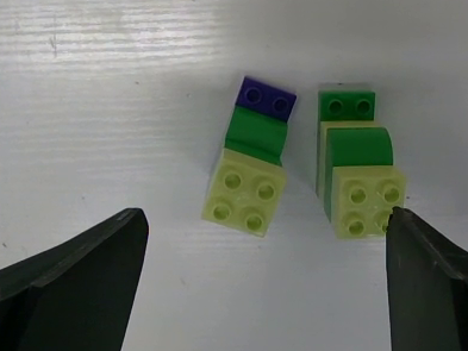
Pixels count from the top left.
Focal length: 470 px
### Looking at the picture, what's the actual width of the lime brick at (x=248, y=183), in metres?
0.032 metres

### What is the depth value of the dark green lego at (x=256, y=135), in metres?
0.252 metres

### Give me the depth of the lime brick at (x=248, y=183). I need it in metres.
0.215 metres

